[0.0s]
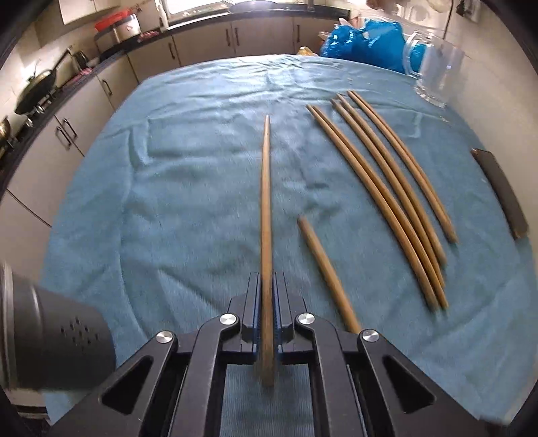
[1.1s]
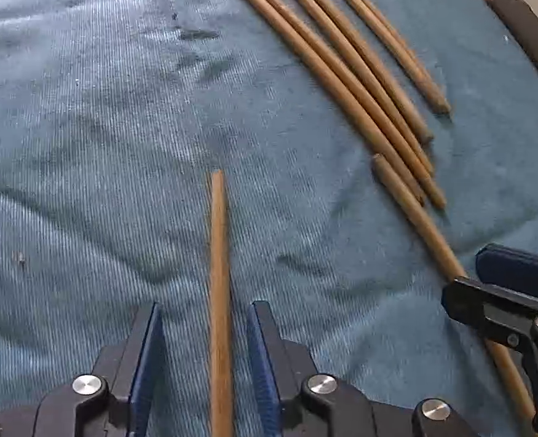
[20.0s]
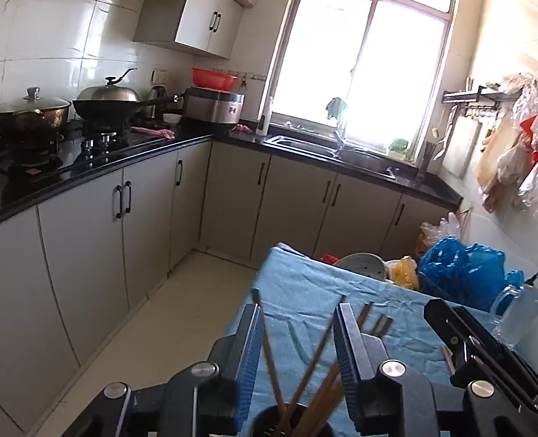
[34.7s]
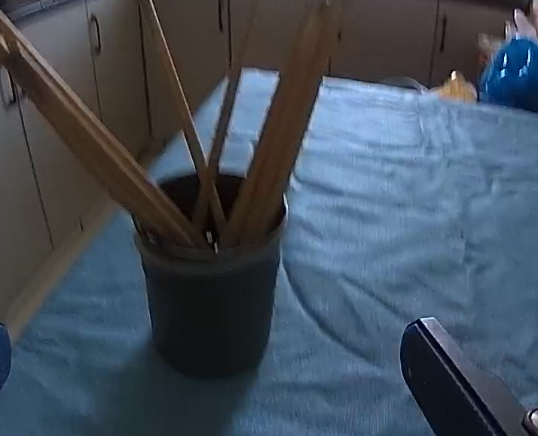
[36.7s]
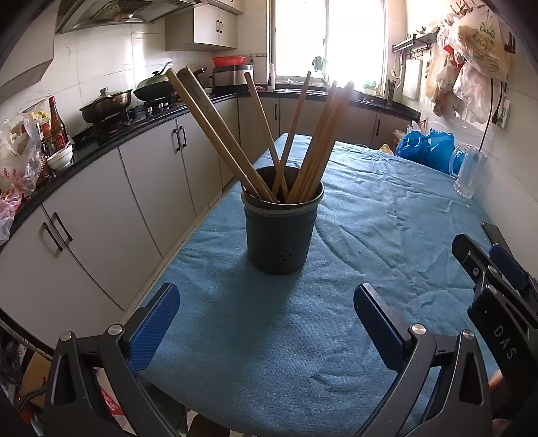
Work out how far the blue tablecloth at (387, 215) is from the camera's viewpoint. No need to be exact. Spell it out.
thirty-two centimetres

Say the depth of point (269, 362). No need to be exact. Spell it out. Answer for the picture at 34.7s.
twenty-eight centimetres

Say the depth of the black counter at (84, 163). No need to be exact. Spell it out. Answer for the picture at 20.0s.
eighty-three centimetres

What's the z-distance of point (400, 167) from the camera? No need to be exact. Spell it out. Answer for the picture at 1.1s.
seventeen centimetres

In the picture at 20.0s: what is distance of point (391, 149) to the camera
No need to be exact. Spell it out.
one hundred ninety-five centimetres

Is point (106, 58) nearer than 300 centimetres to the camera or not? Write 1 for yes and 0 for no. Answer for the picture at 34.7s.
1

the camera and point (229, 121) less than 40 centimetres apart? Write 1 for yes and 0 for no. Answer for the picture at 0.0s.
1

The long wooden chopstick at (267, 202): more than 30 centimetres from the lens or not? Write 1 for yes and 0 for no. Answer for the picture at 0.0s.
0

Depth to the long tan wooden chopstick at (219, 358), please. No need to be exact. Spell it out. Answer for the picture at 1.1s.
twelve centimetres

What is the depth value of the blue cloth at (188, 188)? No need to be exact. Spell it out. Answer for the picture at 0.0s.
sixteen centimetres

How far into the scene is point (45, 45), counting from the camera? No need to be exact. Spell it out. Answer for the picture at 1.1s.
sixteen centimetres

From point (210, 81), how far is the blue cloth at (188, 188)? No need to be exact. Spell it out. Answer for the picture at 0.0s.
twenty-three centimetres

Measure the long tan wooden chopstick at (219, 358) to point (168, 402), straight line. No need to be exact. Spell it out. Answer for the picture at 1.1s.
two centimetres

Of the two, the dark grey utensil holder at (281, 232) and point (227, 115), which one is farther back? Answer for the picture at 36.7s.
point (227, 115)

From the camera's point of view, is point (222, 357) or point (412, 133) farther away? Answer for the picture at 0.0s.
point (412, 133)

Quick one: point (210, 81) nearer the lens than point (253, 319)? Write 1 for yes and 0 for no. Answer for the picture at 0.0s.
0

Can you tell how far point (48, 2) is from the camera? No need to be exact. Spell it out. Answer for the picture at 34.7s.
one hundred five centimetres

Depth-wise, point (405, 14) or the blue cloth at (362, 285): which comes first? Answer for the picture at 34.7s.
the blue cloth at (362, 285)

